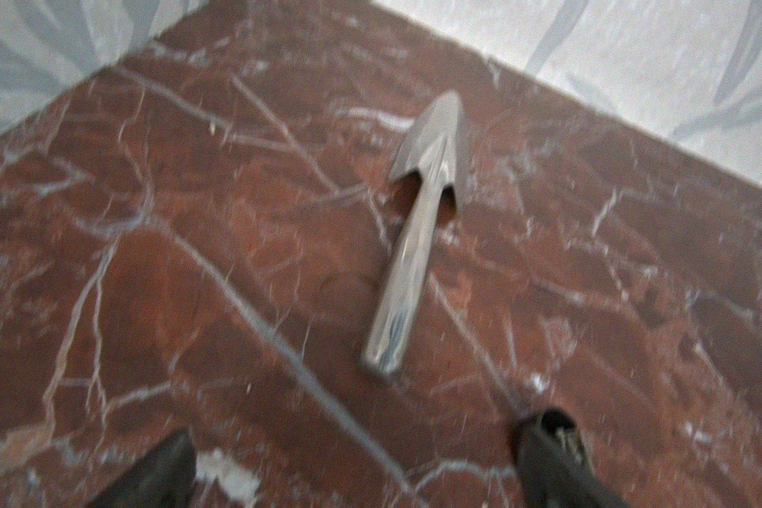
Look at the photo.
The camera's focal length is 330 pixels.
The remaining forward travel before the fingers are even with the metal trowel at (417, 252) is 117 millimetres.
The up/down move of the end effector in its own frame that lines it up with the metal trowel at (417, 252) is 2 millimetres up.
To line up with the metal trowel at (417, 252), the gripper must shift right.
